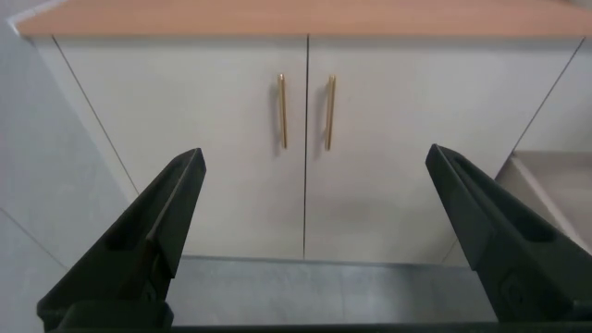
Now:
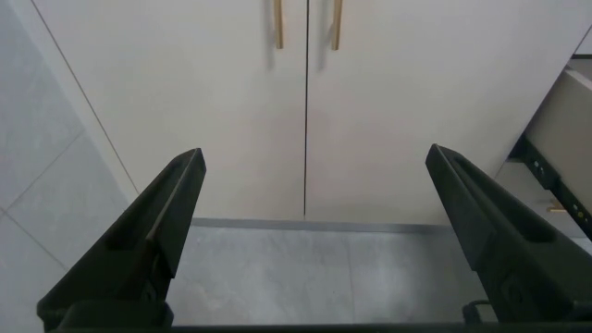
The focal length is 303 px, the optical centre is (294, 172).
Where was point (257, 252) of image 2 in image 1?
[264, 283]
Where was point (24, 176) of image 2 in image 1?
[84, 240]
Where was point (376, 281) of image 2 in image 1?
[364, 310]
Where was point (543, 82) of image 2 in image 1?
[495, 168]
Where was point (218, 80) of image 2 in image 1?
[235, 162]
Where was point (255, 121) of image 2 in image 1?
[264, 189]
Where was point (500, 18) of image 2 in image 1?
[457, 128]
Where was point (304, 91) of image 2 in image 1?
[304, 170]
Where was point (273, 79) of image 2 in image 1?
[279, 162]
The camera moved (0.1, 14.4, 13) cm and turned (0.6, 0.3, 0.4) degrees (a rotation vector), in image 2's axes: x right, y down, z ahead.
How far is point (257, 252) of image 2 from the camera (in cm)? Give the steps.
In image 1: (264, 283)
Lens distortion: small
Corrected for the turn = (264, 283) rotated by (-0.6, -0.3, -0.4) degrees = (263, 287)
Shift in y = 287 − 252 = 35 px
Pixels from centre = 287 − 172 = 115 px
Depth = (focal length × move down − pixels from centre × move ahead) / shift = (303 × 14.4 − 115 × 13) / 35 = (4363.2 − 1495) / 35 = 2868.2 / 35 = 81.9 cm
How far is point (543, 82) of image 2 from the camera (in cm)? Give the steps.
In image 1: (495, 168)
Lens distortion: small
Corrected for the turn = (495, 168) rotated by (-0.6, -0.3, -0.4) degrees = (493, 170)
Shift in y = 170 − 82 = 88 px
Pixels from centre = 170 − 172 = -2 px
Depth = (focal length × move down − pixels from centre × move ahead) / shift = (303 × 14.4 − (-2) × 13) / 88 = (4363.2 − (-26)) / 88 = 4389.2 / 88 = 49.9 cm
